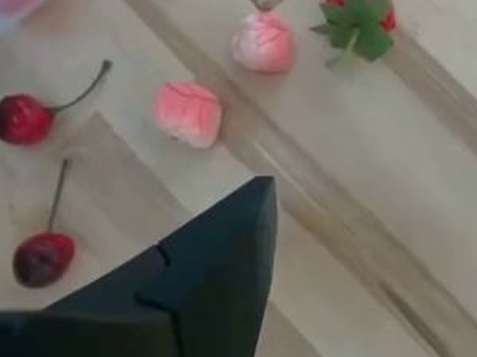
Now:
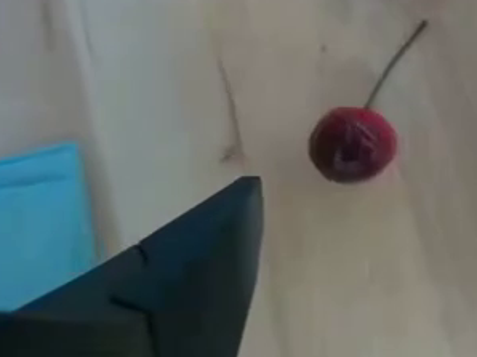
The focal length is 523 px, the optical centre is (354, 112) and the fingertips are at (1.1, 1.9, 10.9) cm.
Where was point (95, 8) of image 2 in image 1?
out of view
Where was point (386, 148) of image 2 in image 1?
[65, 252]
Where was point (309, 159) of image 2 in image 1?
[16, 281]
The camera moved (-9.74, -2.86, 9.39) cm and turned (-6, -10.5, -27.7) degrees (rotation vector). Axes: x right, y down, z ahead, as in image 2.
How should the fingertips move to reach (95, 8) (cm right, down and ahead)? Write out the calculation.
In image 1: out of view, so can't triangulate
Depth ≈ 16.9 cm
Right of the camera = (x - centre x) * depth / focal length = (95 - 354) * 16.9 / 523 = -8.4 cm
Down from the camera = (y - centre y) * depth / focal length = (8 - 112) * 16.9 / 523 = -3.4 cm
Offset = (right, down, depth) - fingertips = (-8.4, -3.4, 16.9) - (1.1, 1.9, 10.9) = (-9.5, -5.3, 6.0) cm
Between the fingers? no
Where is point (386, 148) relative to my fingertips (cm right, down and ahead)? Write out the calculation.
In image 1: (65, 252)
Lens distortion: small
Without the rotation = (65, 252) rotated by (6, 10.5, 27.7) degrees = (163, 73)
Disparity in x = 163 - 386 = -223 px
Pixels from centre = 163 - 354 = -191 px
Depth = (focal length * move right - pixels from centre * move ahead) / disparity = (523 * (-9.74) - (-191) * 9.39) / (-223) = (-5094.02 - (-1793.49)) / (-223) = -3300.53 / (-223) = 14.8 cm
Right of the camera = (x - centre x) * depth / focal length = (386 - 354) * 14.8 / 523 = 0.9 cm
Down from the camera = (y - centre y) * depth / focal length = (148 - 112) * 14.8 / 523 = 1.0 cm
Offset = (right, down, depth) - fingertips = (0.9, 1.0, 14.8) - (1.1, 1.9, 10.9) = (-0.2, -0.9, 3.9) cm
Between the fingers? no
